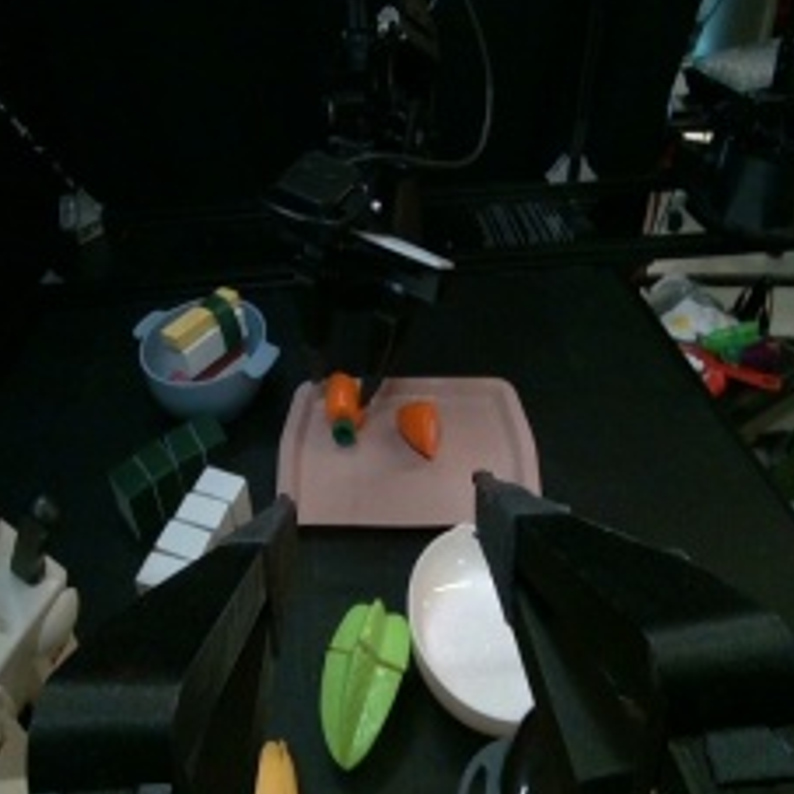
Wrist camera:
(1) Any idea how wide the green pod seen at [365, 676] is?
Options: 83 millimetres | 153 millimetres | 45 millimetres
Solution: 45 millimetres
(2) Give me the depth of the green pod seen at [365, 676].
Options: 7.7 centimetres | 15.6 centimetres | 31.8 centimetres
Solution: 31.8 centimetres
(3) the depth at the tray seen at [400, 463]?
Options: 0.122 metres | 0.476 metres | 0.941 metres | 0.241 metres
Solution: 0.476 metres
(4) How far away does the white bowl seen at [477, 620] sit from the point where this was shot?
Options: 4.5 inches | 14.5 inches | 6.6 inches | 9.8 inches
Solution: 14.5 inches
